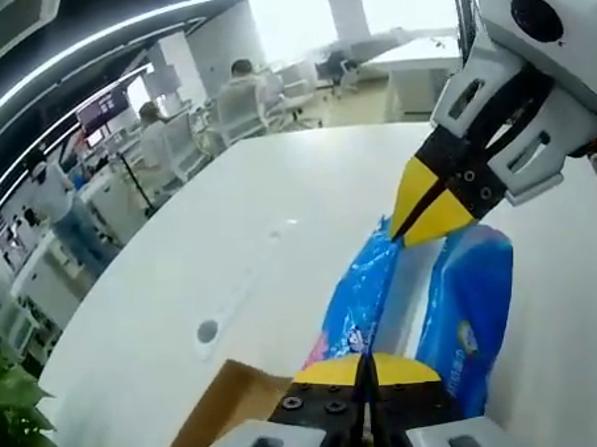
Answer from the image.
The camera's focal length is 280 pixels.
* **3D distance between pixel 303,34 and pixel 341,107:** 79 inches
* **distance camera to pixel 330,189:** 22 inches
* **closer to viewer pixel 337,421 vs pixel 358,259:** Pixel 337,421
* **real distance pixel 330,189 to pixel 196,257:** 12 inches
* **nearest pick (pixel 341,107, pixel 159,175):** Pixel 159,175
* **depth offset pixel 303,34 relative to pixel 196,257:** 143 inches
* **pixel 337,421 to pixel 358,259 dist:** 4 inches
